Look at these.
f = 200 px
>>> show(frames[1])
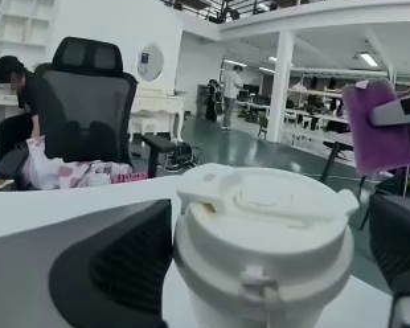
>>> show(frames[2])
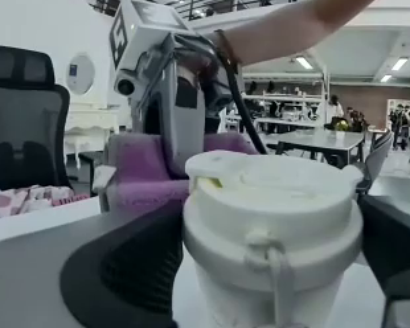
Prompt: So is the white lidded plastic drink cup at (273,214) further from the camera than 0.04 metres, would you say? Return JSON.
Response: {"result": true}

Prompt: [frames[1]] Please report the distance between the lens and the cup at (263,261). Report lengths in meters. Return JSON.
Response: {"result_m": 0.06}

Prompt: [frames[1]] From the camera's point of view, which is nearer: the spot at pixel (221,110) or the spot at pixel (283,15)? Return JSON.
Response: {"result": "spot at pixel (283,15)"}

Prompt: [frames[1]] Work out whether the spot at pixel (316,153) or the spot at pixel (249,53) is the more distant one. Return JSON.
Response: {"result": "spot at pixel (249,53)"}

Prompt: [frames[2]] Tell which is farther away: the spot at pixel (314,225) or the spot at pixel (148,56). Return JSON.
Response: {"result": "spot at pixel (148,56)"}

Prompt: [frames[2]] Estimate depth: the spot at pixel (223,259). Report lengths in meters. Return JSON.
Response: {"result_m": 0.09}

